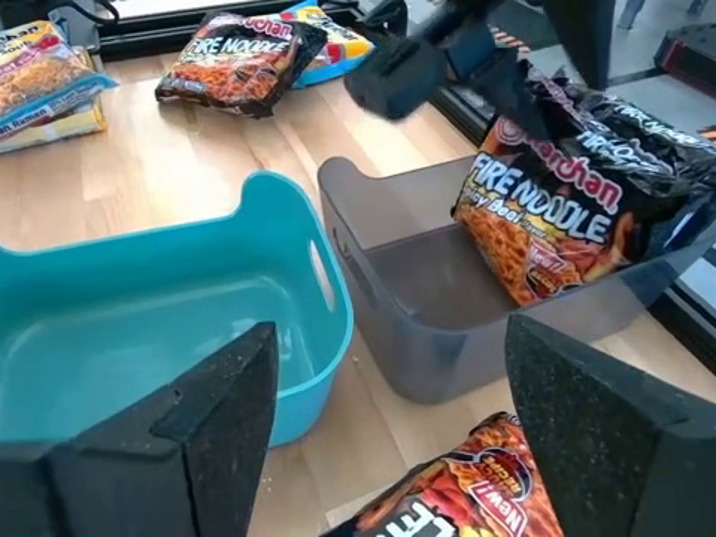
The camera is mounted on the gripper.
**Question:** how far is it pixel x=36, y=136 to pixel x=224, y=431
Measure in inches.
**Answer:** Straight line: 17.3 in.

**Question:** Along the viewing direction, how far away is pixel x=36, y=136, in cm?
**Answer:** Maybe 40.4 cm.

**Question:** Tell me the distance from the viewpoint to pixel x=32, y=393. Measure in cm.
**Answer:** Somewhere near 25.5 cm.

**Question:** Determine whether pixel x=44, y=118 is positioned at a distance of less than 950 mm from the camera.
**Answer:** Yes.

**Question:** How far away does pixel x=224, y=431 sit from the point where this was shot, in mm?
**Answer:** That's 76 mm.

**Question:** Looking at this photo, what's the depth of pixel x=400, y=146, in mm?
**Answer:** Pixel x=400, y=146 sits about 435 mm away.

